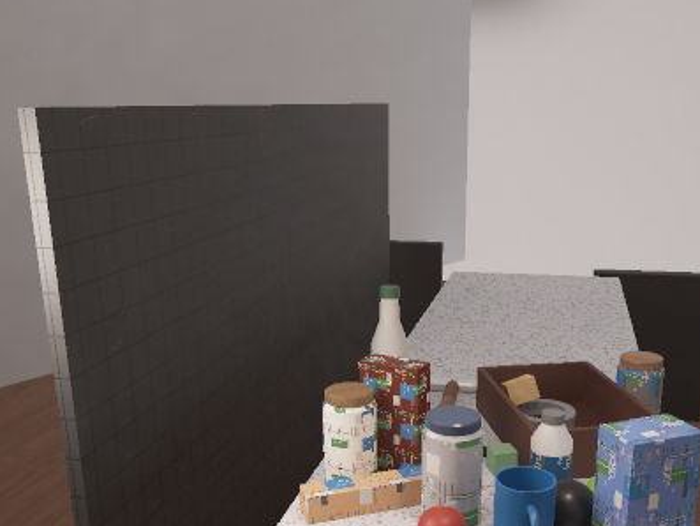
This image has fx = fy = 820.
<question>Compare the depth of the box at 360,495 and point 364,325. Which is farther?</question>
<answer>point 364,325</answer>
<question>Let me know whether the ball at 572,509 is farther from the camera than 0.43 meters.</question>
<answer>Yes.</answer>
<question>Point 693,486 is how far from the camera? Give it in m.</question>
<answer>0.88</answer>
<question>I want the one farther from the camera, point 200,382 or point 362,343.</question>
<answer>point 362,343</answer>
